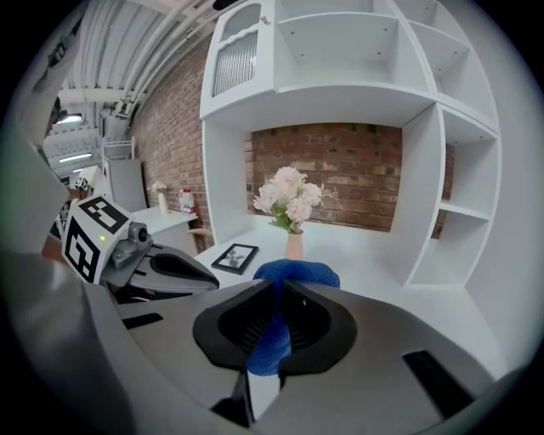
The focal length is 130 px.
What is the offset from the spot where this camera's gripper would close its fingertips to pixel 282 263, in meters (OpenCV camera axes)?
(0.011, -0.011, 0.003)

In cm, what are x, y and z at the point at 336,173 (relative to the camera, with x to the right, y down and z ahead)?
(26.1, -19.4, 53.1)

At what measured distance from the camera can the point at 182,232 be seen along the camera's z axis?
84.6cm

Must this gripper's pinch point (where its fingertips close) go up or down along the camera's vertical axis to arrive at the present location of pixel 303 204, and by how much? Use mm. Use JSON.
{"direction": "up", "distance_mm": 74}

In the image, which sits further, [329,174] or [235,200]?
[235,200]

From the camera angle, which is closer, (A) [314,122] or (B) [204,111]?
(B) [204,111]

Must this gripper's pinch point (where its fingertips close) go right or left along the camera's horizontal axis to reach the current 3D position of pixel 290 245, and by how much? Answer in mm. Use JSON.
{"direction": "right", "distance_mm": 42}

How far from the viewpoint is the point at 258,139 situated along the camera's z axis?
618 millimetres

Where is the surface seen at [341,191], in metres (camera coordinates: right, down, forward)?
(0.289, -0.116, 0.546)

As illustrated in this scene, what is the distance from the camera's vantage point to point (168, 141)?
95.4 centimetres

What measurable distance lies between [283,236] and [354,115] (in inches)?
22.35

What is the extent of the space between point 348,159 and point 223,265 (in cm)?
64.1

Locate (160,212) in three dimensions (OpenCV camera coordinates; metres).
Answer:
(-1.274, -0.045, 1.104)

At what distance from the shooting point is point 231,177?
545 millimetres

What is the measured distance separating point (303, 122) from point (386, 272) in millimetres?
635

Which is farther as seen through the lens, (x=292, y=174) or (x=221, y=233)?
(x=221, y=233)

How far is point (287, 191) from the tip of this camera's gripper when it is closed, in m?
0.170

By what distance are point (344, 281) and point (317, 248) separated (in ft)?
0.622

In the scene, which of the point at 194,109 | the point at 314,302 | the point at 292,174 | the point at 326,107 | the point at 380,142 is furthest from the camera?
the point at 194,109

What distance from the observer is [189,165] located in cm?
89.2

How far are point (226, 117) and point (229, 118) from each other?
1.5cm

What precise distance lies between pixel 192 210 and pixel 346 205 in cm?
107.0

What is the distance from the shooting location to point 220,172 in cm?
48.2

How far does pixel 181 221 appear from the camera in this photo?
845mm

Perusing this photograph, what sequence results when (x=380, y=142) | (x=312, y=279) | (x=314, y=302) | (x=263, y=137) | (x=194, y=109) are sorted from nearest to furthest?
(x=314, y=302)
(x=312, y=279)
(x=380, y=142)
(x=263, y=137)
(x=194, y=109)

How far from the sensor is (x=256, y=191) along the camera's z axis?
72.2 cm

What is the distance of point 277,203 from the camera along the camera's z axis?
0.242 metres
